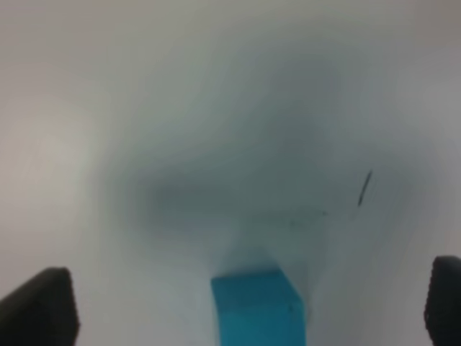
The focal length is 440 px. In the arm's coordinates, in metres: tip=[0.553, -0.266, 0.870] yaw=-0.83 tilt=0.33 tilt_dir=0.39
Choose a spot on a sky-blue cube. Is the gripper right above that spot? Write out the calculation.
Sky-blue cube: at (260, 308)
Where the gripper would land: (205, 213)
Gap right in the picture ~ 0.022 m
Gap up in the picture ~ -0.037 m
Picture right, in the arm's axes = (cos(yaw), sin(yaw)) = (cos(-0.83), sin(-0.83)) = (0.675, -0.738)
Picture up, in the arm's axes = (-sin(yaw), cos(yaw)) = (0.738, 0.675)
Move = gap right * picture right + gap up * picture up = 0.022 * (0.675, -0.738) + (-0.037) * (0.738, 0.675) = (-0.012, -0.041) m
New position = tip + move = (0.553, -0.266) + (-0.012, -0.041) = (0.541, -0.307) m
Distance to move = sqrt((-0.012)**2 + (-0.041)**2) = 0.043 m
Lined up (within 0.02 m)? 0.043 >= 0.02, so no
